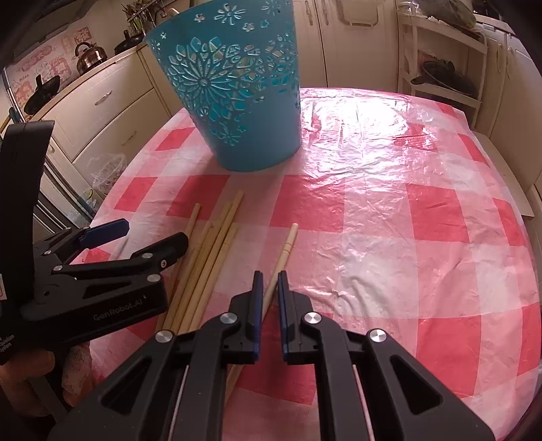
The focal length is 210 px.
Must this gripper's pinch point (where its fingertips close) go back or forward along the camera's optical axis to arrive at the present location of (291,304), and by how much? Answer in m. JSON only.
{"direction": "back", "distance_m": 0.040}

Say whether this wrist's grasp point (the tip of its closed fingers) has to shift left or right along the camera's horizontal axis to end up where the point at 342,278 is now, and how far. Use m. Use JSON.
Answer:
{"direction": "right", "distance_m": 0.043}

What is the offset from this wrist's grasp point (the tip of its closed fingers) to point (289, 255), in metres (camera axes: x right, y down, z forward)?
(0.011, -0.017, 0.010)

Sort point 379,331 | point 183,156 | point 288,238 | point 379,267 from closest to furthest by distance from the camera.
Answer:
point 379,331 < point 379,267 < point 288,238 < point 183,156

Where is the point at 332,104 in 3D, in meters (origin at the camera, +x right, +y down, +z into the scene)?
(0.086, -0.172, 0.248)

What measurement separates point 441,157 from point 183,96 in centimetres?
25.7

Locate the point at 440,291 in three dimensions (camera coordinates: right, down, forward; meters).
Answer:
(0.110, 0.042, 0.096)

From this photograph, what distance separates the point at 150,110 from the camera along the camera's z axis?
42.29 inches

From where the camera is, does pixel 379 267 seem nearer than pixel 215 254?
Yes

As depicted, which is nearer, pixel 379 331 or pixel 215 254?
pixel 379 331

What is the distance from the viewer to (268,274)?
0.442 ft

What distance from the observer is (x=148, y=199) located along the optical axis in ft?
0.69

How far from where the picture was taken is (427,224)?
0.412 feet

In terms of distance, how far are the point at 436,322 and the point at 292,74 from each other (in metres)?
0.20

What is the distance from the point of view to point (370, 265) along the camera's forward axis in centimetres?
12.2

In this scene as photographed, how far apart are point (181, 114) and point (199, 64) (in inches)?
11.08

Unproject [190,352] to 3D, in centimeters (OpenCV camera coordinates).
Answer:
(-3.0, 4.6, 6.3)

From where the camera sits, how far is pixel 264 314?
0.386 ft

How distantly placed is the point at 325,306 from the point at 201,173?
0.596 feet

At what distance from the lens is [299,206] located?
0.16 m

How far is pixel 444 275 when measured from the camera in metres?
0.10

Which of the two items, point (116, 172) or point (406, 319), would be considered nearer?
point (406, 319)

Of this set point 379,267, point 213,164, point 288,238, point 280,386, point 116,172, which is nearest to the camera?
point 280,386

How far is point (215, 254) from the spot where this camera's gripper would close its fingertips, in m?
0.05

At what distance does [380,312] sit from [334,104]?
266mm

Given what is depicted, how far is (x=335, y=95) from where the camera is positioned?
0.26 meters

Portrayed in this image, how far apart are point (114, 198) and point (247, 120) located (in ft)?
0.72
